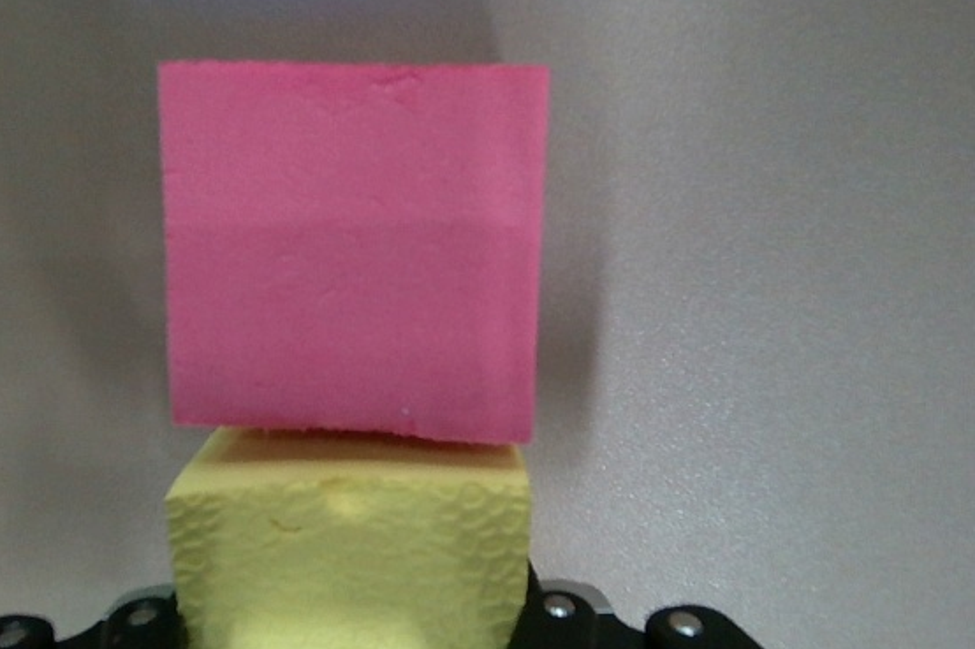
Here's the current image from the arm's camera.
The actual distance between the pink block at <354, 203> and the yellow block at <351, 567> is close to 58 mm.
A grasp on the pink block at <354, 203> requires a jaw opening of about 58 mm.
The camera sees the yellow block at <351, 567> at a depth of 109 mm.
